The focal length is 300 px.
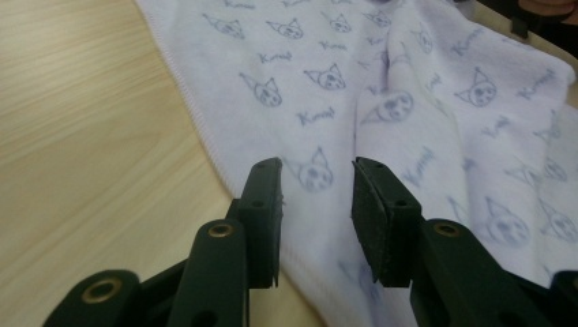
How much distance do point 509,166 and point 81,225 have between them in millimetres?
211

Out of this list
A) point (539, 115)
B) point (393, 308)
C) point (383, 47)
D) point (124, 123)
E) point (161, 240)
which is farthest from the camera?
point (383, 47)

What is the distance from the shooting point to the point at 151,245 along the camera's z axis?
0.122 meters

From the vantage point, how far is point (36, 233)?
0.370ft

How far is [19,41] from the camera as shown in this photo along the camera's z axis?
0.158m

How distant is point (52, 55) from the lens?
0.520ft

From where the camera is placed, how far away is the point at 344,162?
15.0cm

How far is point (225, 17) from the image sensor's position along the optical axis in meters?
0.204

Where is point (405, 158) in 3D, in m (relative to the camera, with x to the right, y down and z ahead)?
(0.058, -0.003, 0.149)

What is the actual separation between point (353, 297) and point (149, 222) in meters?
0.088

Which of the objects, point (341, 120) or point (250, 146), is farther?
point (341, 120)

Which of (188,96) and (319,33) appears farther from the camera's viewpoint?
(319,33)

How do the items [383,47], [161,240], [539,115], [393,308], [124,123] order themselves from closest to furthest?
[393,308] → [161,240] → [124,123] → [539,115] → [383,47]

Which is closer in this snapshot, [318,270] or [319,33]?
[318,270]

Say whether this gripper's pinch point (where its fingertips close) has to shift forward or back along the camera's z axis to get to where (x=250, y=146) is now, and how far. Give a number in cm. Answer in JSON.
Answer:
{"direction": "forward", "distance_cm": 2.9}

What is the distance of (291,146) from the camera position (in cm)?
15.4

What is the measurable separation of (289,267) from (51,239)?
3.65 inches

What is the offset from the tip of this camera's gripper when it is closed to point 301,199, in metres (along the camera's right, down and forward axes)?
(-0.004, 0.008, 0.018)

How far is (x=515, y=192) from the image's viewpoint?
5.77 inches

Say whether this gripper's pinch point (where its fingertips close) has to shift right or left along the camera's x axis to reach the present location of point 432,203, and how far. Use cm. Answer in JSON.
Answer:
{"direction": "right", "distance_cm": 5.5}

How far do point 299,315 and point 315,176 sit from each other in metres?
0.061

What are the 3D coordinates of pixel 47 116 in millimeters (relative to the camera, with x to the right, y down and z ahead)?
(-115, -22, 139)

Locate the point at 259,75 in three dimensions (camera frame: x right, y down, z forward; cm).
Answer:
(-1.8, -5.4, 18.1)

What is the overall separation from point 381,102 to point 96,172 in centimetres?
15.1

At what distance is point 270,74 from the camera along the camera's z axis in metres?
0.186

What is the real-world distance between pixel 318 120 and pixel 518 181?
0.361 ft

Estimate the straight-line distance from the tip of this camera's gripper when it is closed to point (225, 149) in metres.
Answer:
0.050
